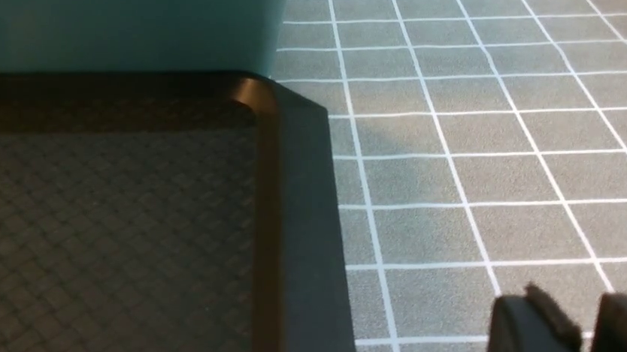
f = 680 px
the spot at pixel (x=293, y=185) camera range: 31.2 centimeters
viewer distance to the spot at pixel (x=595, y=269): 32.0 centimeters
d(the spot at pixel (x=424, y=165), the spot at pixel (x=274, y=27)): 12.0 centimeters
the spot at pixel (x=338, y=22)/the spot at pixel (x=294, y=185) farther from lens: The spot at pixel (x=338, y=22)
